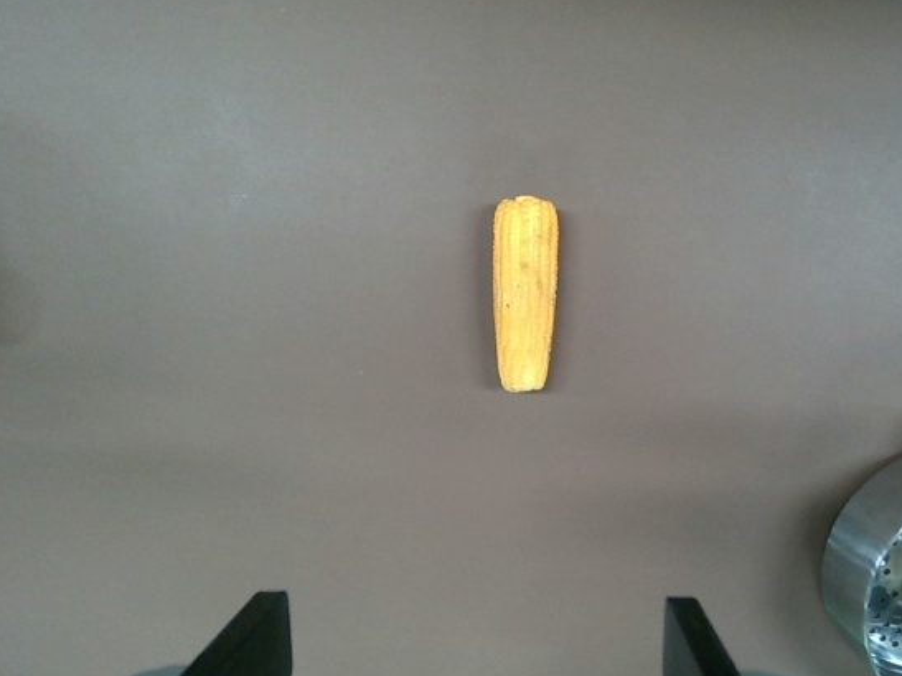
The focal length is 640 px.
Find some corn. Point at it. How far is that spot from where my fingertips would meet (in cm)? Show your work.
Where the fingertips would meet: pixel (483, 610), depth ≈ 16.4 cm
Corn: pixel (526, 220), depth ≈ 49.1 cm
Forward = object depth - fingertip depth = 49.1 - 16.4 = 32.7 cm
Right of the fingertips ≈ 1.2 cm
Down from the fingertips ≈ -18.2 cm
Distance = √(forward² + right² + down²) = √(32.7² + 1.2² + (-18.2)²) = 37.4 cm
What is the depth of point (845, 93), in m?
0.52
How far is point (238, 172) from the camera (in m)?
0.52
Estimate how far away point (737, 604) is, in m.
0.60
